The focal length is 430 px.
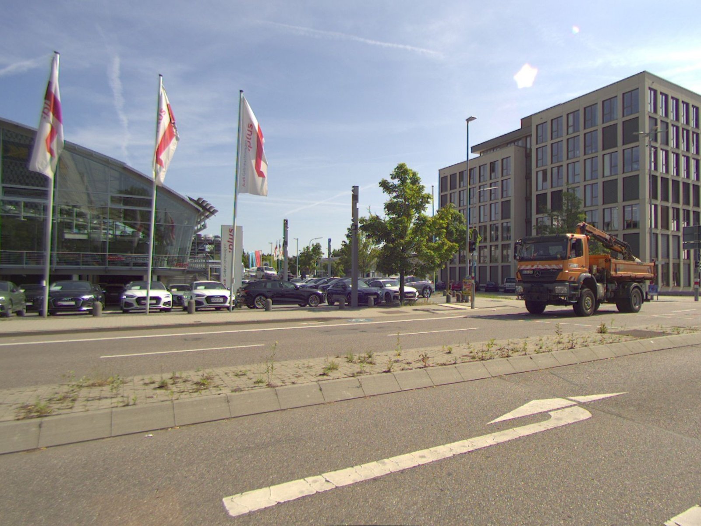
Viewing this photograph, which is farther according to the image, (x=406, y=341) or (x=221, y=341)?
(x=221, y=341)

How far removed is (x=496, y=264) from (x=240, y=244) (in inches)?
2247

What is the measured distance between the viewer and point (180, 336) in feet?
33.6

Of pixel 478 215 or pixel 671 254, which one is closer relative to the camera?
pixel 671 254

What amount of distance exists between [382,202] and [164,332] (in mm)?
12481

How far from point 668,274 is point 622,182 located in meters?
13.4

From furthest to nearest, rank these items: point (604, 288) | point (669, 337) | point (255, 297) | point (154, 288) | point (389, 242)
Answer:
point (255, 297), point (389, 242), point (154, 288), point (604, 288), point (669, 337)

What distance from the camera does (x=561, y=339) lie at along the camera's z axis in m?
7.49

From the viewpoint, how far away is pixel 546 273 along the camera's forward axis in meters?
16.6

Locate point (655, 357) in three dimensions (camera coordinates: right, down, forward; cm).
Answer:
(504, 151, 685)

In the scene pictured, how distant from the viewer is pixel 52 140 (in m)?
15.2

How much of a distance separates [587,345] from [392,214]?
53.2ft

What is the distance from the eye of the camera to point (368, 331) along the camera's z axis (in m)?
10.9

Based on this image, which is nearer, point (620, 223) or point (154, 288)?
point (154, 288)

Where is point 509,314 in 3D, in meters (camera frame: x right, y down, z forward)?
(5.78, 1.80, 15.31)

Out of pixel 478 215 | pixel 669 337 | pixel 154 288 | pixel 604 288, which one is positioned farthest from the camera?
pixel 478 215

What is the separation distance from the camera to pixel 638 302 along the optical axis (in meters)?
18.5

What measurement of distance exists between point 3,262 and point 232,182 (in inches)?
802

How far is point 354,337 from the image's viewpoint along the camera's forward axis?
9.63 meters

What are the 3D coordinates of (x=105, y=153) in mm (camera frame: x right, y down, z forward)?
(-17125, -7395, 31336)

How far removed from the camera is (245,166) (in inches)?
714

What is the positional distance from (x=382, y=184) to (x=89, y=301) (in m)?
13.2

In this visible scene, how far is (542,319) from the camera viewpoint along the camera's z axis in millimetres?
13324
